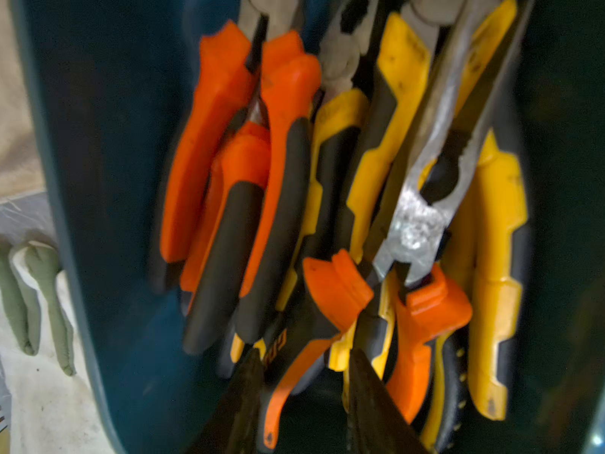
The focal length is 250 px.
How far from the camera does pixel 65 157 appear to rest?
8.2 cm

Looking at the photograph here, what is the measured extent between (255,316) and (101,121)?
0.285 feet

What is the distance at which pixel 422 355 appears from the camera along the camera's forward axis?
0.317 ft

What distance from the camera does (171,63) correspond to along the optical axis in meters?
0.115

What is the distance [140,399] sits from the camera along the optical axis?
11.7 centimetres

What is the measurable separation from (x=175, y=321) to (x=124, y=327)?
0.027 metres

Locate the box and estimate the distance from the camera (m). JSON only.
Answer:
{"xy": [106, 196], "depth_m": 0.095}

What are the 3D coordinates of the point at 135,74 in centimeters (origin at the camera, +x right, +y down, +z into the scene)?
(-6.7, -5.7, 10.0)

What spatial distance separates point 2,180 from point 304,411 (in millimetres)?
233

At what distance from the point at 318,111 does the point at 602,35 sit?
8.0 centimetres

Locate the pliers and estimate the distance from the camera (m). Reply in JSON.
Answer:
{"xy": [290, 156], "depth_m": 0.087}

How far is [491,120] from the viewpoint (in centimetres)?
6.7

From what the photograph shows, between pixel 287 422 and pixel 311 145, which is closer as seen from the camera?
pixel 311 145

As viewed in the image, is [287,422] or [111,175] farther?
[287,422]

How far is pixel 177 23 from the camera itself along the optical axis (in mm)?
114

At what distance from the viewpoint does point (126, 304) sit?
0.353ft

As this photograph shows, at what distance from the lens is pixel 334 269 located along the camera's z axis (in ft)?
0.273

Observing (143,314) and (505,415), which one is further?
(143,314)

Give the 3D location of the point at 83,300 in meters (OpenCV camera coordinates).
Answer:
(-0.079, 0.025, 0.092)
